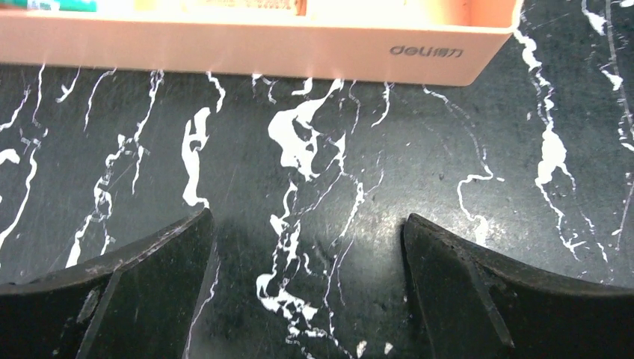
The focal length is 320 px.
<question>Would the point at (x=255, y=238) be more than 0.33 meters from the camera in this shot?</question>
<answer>no</answer>
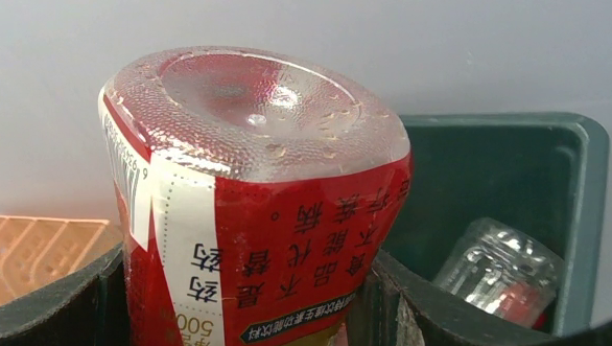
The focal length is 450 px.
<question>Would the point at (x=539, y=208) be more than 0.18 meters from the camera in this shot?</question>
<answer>yes</answer>
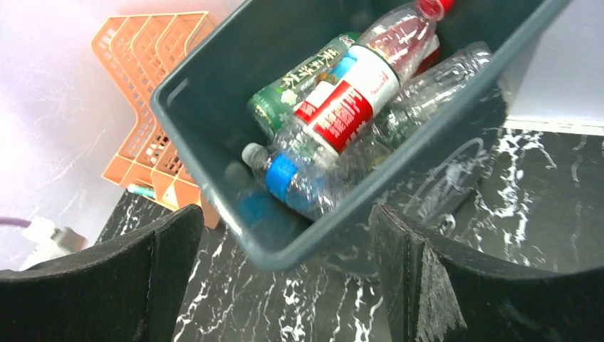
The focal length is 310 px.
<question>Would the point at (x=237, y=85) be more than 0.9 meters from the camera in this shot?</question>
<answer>no</answer>
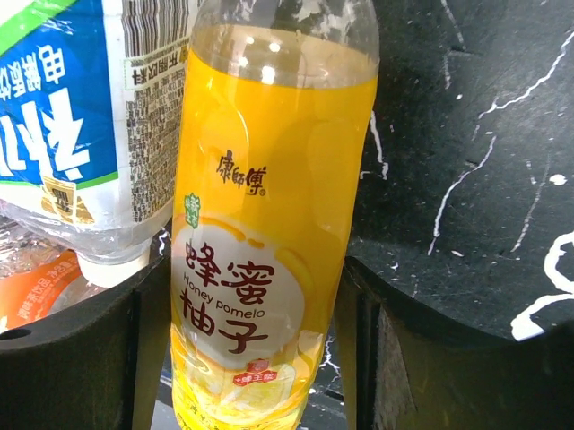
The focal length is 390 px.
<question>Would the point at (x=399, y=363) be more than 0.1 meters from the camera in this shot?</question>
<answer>no</answer>
